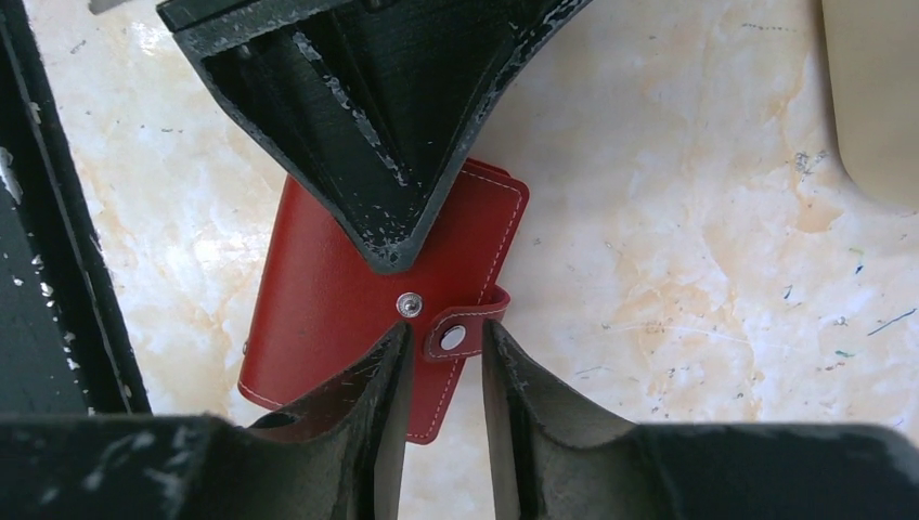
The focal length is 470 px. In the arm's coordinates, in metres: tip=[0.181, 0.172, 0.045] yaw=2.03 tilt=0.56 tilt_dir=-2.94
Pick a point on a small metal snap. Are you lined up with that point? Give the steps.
Small metal snap: pixel (410, 303)
Where the gripper would land: (446, 323)
Offset right in the image ≈ -0.011 m
Offset up in the image ≈ 0.003 m
Image right, in the arm's axes = (cos(yaw), sin(yaw)) = (cos(2.03), sin(2.03)) = (-0.443, 0.896)
Image up, in the arm's axes = (-sin(yaw), cos(yaw)) = (-0.896, -0.443)
Move = offset right × image right + offset up × image up = -0.011 × (-0.443, 0.896) + 0.003 × (-0.896, -0.443) = (0.002, -0.011) m
Goal = tip + move = (0.181, 0.172) + (0.002, -0.011) = (0.183, 0.161) m
Distance to move = √(0.002² + (-0.011)²) = 0.011 m
Lined up (within 0.02 m)? 0.011 < 0.02, so yes
